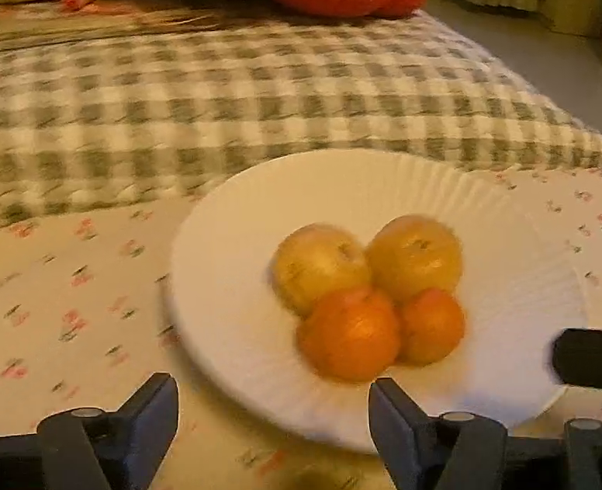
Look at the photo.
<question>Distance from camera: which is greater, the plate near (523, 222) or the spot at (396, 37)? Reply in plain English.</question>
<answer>Between the plate near (523, 222) and the spot at (396, 37), the more distant from the lens is the spot at (396, 37).</answer>
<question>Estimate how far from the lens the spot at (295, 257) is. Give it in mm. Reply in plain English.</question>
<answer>The estimated depth of the spot at (295, 257) from the camera is 275 mm.</answer>
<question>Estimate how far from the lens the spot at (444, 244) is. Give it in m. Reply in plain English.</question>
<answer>From the viewpoint of this photo, the spot at (444, 244) is 0.290 m away.</answer>
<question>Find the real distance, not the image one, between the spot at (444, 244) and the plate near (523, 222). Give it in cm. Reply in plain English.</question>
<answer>A string stretched from the spot at (444, 244) to the plate near (523, 222) would measure 6.4 cm.</answer>
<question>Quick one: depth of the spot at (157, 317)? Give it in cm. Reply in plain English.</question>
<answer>The camera sees the spot at (157, 317) at a depth of 29.6 cm.</answer>
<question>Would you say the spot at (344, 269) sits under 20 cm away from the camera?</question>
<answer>No.</answer>
